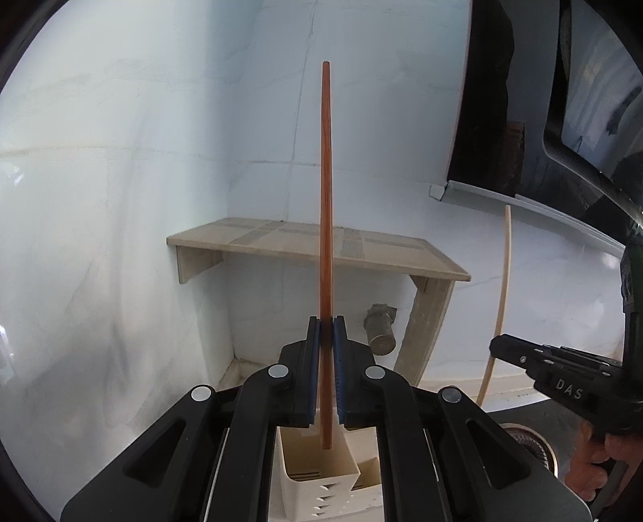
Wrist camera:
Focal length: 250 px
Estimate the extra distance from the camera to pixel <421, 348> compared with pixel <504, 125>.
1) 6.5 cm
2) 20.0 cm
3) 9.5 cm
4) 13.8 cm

3

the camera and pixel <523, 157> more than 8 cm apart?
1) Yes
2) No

1

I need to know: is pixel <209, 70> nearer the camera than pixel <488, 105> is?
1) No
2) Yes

1

